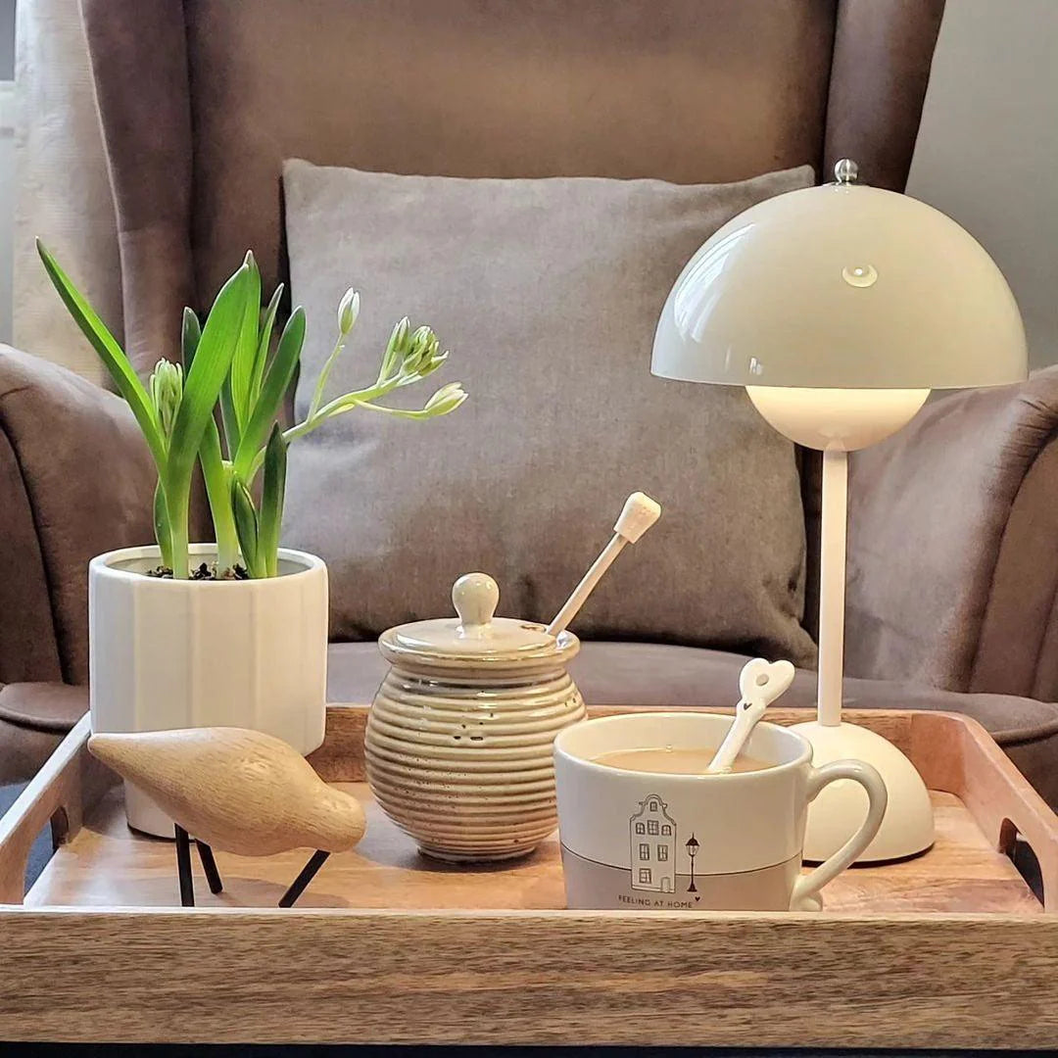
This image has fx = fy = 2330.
real length of the cream mushroom table lamp?
around 31.1 cm
Determine whether the cream mushroom table lamp is wider than 40 cm. (Y/N)
N
How much length does the white ceramic mug have?
around 12.6 cm
distance camera the white ribbed plant pot
around 104.6 cm
Do you know how wide the ceramic honey jar is?
around 9.4 cm
